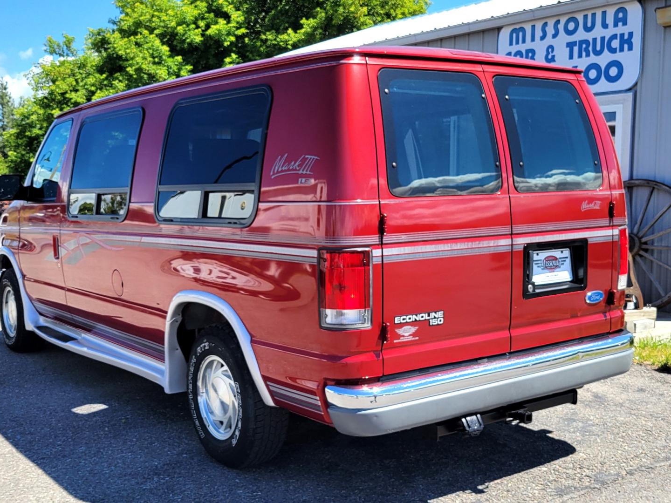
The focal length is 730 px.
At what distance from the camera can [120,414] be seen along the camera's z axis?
17.1 ft

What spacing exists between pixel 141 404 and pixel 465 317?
9.44 feet

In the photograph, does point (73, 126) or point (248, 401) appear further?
point (73, 126)

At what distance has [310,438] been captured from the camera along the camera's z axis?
467 cm

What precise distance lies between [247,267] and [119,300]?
1689mm

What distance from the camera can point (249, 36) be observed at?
26.4 m

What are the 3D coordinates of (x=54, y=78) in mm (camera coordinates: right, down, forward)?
(-8767, -5382, 22750)

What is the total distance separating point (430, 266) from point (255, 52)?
22.7 meters

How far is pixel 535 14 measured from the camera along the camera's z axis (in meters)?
9.08

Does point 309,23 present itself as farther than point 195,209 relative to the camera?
Yes

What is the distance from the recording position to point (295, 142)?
3607 mm

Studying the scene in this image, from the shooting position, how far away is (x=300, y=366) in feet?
11.5

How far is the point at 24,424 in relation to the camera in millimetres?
5023

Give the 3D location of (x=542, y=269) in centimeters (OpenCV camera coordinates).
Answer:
(113, 10, 398)

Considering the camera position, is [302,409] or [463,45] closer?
[302,409]

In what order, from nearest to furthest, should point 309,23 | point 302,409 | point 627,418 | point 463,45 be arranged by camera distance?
1. point 302,409
2. point 627,418
3. point 463,45
4. point 309,23

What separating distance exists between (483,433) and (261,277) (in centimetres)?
200

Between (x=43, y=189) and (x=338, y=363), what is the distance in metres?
4.01

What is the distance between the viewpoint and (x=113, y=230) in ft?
16.6

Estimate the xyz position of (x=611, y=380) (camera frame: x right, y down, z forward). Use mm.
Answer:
(2276, 1062, 6016)

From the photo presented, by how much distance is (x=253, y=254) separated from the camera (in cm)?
377

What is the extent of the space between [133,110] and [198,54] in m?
20.1

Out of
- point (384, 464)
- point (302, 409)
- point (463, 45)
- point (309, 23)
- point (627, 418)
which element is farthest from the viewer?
point (309, 23)
